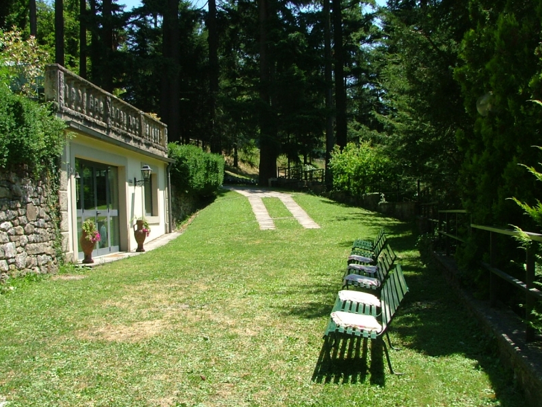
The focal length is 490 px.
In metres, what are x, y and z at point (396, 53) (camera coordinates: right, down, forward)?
(2.55, -3.04, 9.96)

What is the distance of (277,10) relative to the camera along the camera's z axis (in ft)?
101

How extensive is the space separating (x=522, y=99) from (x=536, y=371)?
8.79 feet

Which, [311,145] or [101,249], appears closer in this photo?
[101,249]

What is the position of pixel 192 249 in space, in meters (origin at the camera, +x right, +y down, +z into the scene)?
(-1.96, 1.14, 12.20)

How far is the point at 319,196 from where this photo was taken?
2564cm

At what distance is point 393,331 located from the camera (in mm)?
5192

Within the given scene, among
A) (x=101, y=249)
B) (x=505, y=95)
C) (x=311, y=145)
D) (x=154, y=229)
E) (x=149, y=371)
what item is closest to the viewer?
(x=149, y=371)

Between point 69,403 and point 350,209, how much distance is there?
670 inches

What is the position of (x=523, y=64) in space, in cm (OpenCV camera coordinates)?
(243, -133, 471)

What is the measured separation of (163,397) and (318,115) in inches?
1053

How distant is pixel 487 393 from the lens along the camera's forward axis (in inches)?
141

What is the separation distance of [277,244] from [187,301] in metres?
5.93

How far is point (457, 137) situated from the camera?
6.09 meters

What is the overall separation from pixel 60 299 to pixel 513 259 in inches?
225

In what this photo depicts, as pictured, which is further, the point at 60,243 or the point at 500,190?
the point at 60,243

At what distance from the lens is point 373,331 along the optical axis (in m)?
4.05

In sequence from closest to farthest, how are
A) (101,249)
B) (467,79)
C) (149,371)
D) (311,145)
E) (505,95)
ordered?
(149,371) < (505,95) < (467,79) < (101,249) < (311,145)

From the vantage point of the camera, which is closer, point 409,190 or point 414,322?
point 414,322

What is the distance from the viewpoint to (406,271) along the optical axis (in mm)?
8584

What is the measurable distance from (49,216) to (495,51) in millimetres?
7717

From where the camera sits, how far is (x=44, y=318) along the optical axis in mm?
5791

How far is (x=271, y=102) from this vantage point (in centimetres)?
3119
